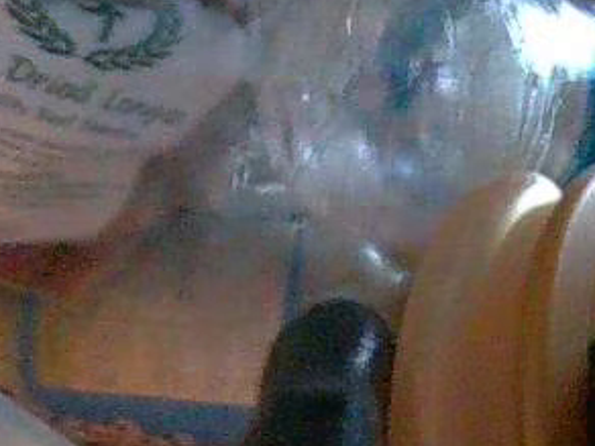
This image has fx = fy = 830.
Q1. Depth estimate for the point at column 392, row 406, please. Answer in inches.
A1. Looks like 3.3 inches.

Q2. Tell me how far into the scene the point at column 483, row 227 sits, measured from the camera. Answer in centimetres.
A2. Estimated at 10.1 centimetres.

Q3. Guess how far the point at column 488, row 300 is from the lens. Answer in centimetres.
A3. Its depth is about 9.1 centimetres.

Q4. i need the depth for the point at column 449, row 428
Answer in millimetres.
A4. 80 millimetres.

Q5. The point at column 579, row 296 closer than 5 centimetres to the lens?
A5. no

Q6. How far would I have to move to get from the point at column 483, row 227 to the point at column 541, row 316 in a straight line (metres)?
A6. 0.018 metres or so.

